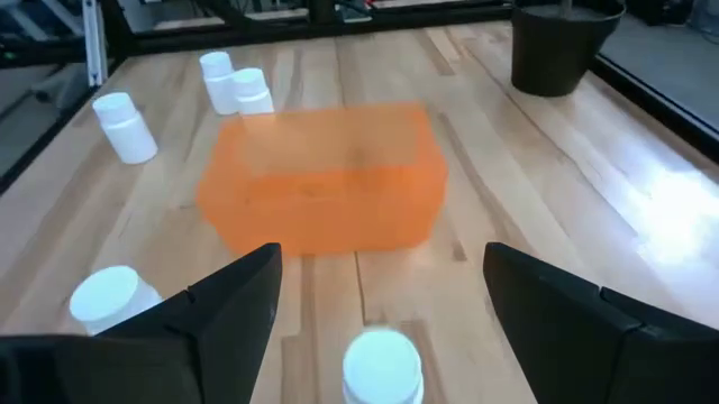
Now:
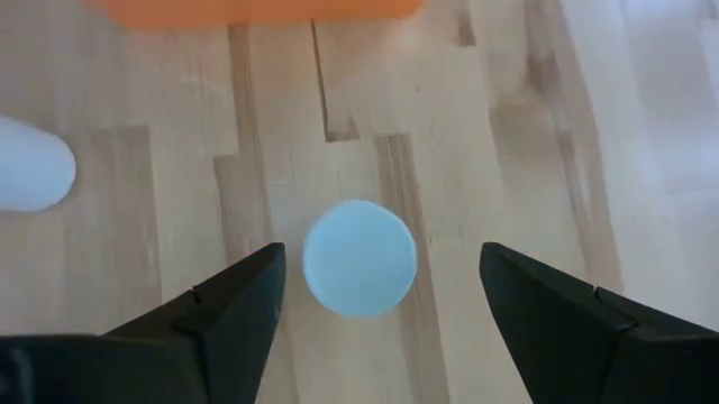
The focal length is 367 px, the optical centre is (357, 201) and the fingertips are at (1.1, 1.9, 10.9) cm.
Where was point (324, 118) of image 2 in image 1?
[362, 310]
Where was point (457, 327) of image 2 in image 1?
out of view
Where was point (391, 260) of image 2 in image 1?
[400, 364]
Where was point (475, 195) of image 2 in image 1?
[486, 366]
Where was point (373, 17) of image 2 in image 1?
[396, 247]
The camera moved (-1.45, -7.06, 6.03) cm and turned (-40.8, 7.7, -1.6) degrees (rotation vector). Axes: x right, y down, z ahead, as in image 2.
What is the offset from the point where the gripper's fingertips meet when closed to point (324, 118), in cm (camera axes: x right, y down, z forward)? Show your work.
Match in image 1: (362, 310)
Lens distortion: small
Without the rotation = (362, 310) rotated by (40.8, -7.7, 1.6) degrees = (310, 34)
Shift in y = 34 - 118 = -84 px
Pixels from centre = 34 - 201 = -167 px
Depth = (focal length * move down - pixels from centre * move ahead) / shift = (367 * (-7.06) - (-167) * 6.03) / (-84) = (-2591.02 - (-1007.01)) / (-84) = -1584.01 / (-84) = 18.9 cm
Right of the camera = (x - centre x) * depth / focal length = (324 - 357) * 18.9 / 367 = -1.7 cm
Down from the camera = (y - centre y) * depth / focal length = (118 - 201) * 18.9 / 367 = -4.3 cm
From the fingertips = (right, down, depth) - fingertips = (-1.7, -4.3, 18.9) - (1.1, 1.9, 10.9) = (-2.8, -6.2, 8.0) cm
Between the fingers? no
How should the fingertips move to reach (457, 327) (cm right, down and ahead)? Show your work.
Match in image 1: out of view, so can't triangulate
Estimated depth: about 18.8 cm
Right of the camera = (x - centre x) * depth / focal length = (457 - 357) * 18.8 / 367 = 5.1 cm
Down from the camera = (y - centre y) * depth / focal length = (327 - 201) * 18.8 / 367 = 6.5 cm
From the fingertips = (right, down, depth) - fingertips = (5.1, 6.5, 18.8) - (1.1, 1.9, 10.9) = (4.0, 4.6, 7.9) cm
Between the fingers? no
